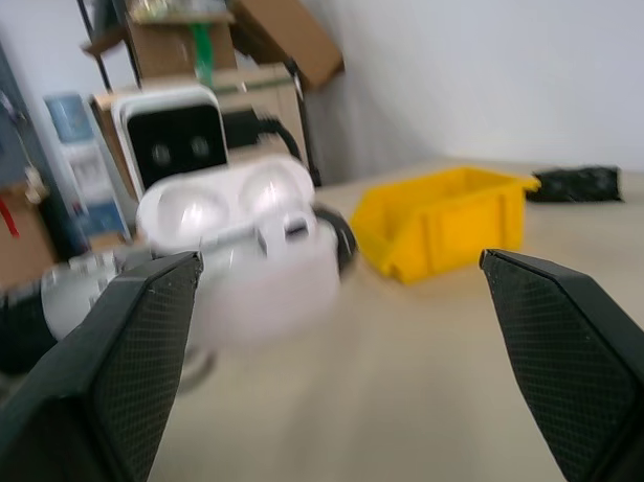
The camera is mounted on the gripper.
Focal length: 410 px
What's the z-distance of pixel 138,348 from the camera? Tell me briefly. Pixel 138,348 is at a depth of 66 mm.
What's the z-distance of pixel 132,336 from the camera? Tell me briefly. Pixel 132,336 is at a depth of 65 mm.
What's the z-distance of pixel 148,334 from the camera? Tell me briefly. Pixel 148,334 is at a depth of 70 mm.
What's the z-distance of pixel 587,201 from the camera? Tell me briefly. Pixel 587,201 is at a depth of 551 mm.
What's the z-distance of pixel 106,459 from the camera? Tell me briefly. Pixel 106,459 is at a depth of 60 mm.
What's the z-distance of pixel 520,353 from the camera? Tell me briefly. Pixel 520,353 is at a depth of 85 mm.
